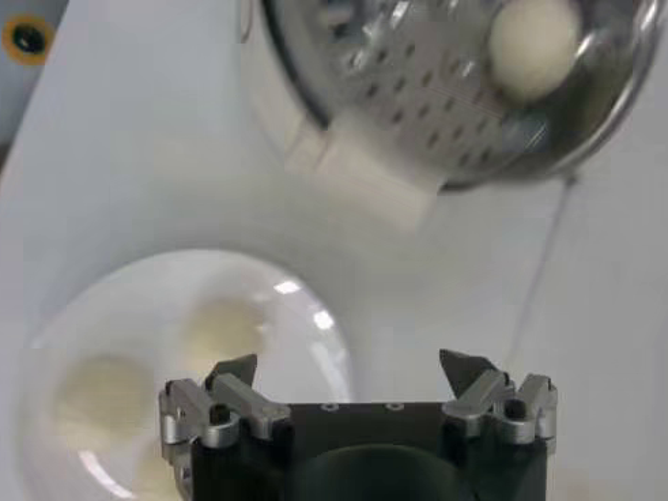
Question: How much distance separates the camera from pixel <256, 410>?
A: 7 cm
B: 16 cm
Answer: B

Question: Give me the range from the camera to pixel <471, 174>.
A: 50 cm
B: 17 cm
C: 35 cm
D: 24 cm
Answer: C

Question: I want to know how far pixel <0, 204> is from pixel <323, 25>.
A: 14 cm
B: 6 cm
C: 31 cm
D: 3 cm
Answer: C

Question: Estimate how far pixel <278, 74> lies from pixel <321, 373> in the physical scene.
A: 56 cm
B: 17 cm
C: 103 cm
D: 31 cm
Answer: D

